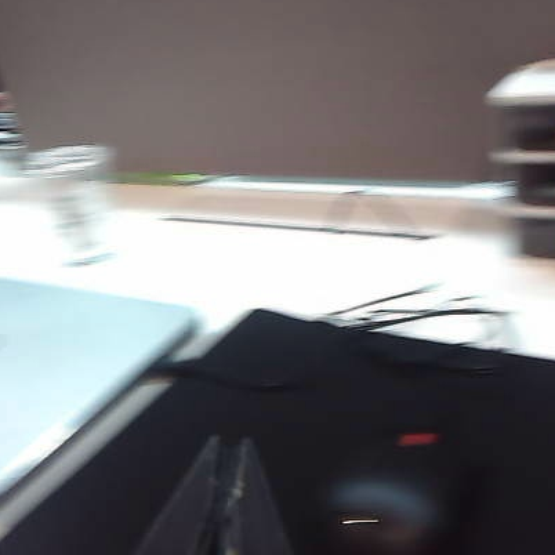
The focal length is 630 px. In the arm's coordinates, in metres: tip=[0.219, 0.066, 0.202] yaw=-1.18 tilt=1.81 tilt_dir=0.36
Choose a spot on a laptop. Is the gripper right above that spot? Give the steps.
Laptop: pixel (2, 367)
Where the gripper would land: below the picture
Gap right in the picture ≈ -0.239 m
Gap up in the picture ≈ 0.342 m
Picture right, in the arm's axes = (cos(yaw), sin(yaw)) = (cos(-1.18), sin(-1.18)) = (0.381, -0.925)
Picture up, in the arm's axes = (-sin(yaw), cos(yaw)) = (0.925, 0.381)
Move = gap right × picture right + gap up × picture up = -0.239 × (0.381, -0.925) + 0.342 × (0.925, 0.381) = (0.225, 0.351) m
New position = tip + move = (0.219, 0.066) + (0.225, 0.351) = (0.444, 0.417) m
Distance to move = √(0.225² + 0.351²) = 0.417 m
Lined up (within 0.02 m)? 0.417 ≥ 0.02, so no
